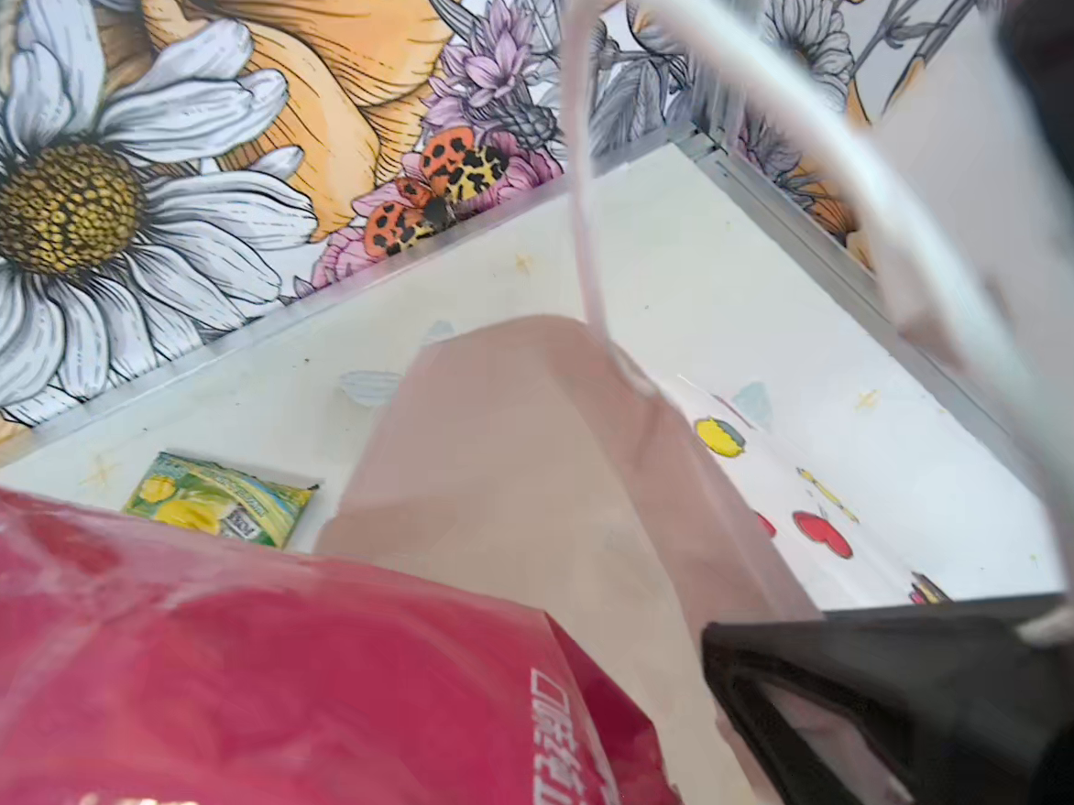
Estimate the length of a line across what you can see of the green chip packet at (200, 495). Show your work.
True size ≈ 12.2 cm
Endpoints: (141, 482), (299, 517)
Apparent size = √((299 − 141)² + (517 − 482)²) = 162 px
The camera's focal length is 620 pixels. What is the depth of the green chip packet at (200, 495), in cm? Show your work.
Distance from the camera = focal length × true size ÷ apparent size = 620 × 12.2 ÷ 162 = 46.7 cm
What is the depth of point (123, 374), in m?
0.537
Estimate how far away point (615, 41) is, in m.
0.554
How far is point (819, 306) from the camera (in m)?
0.518
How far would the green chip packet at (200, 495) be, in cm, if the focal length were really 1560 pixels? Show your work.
Distance from the camera = focal length × true size ÷ apparent size = 1560 × 12.2 ÷ 162 = 117.5 cm
